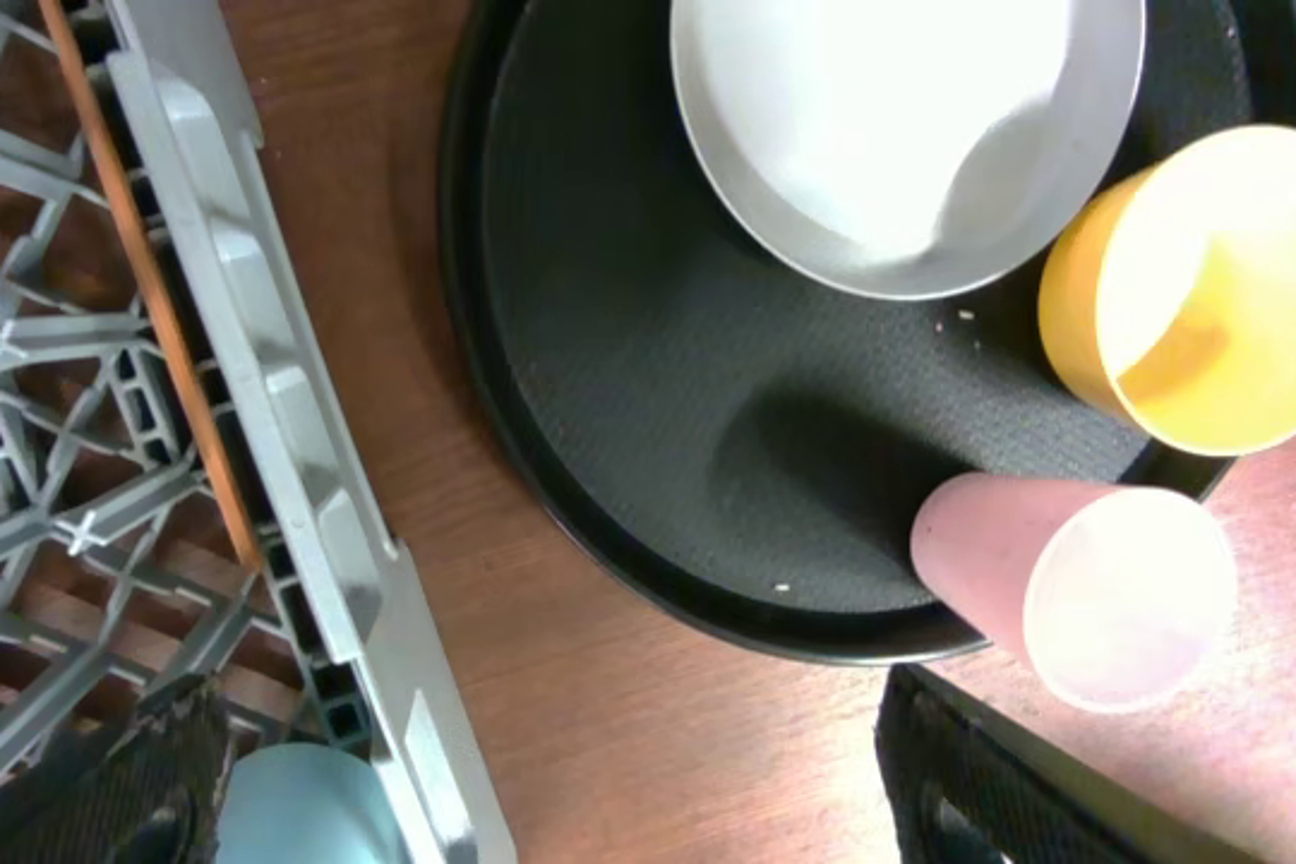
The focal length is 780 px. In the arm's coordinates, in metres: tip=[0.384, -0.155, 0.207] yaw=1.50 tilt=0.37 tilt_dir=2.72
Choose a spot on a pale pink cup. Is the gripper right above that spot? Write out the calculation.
Pale pink cup: at (1083, 567)
Where the gripper would land: (487, 458)
Error right in the image ≈ 0.195 m
Error up in the image ≈ -0.027 m
Image right, in the arm's axes = (cos(yaw), sin(yaw)) = (cos(1.50), sin(1.50)) = (0.071, 0.997)
Image up, in the arm's axes = (-sin(yaw), cos(yaw)) = (-0.997, 0.071)
Move = error right · image right + error up · image up = 0.195 · (0.071, 0.997) + (-0.027) · (-0.997, 0.071) = (0.041, 0.192) m
Goal = tip + move = (0.384, -0.155) + (0.041, 0.192) = (0.425, 0.037) m
Distance to move = √(0.041² + 0.192²) = 0.196 m
Lined up (within 0.02 m)? 0.196 ≥ 0.02, so no
